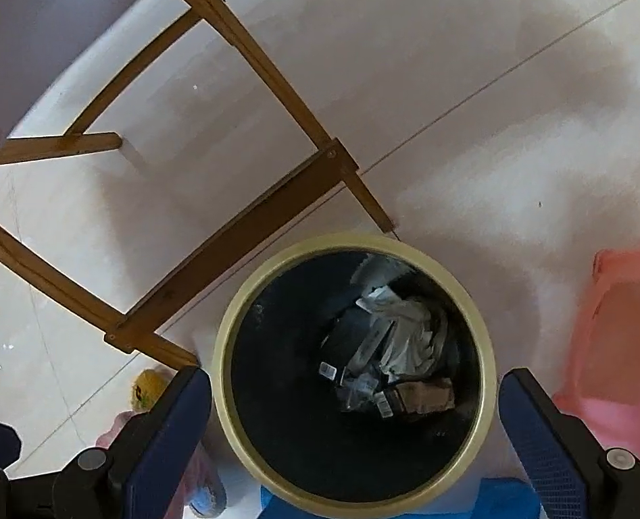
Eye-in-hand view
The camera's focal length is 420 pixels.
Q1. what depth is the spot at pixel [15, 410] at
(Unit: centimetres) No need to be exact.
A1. 103

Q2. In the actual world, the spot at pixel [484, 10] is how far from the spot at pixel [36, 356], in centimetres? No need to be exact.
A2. 150

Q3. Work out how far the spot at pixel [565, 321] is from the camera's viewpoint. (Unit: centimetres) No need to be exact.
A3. 62

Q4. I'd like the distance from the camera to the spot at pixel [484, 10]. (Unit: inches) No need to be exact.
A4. 29

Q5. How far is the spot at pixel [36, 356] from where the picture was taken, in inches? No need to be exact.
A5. 40

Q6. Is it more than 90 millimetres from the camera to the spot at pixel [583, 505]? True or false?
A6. False

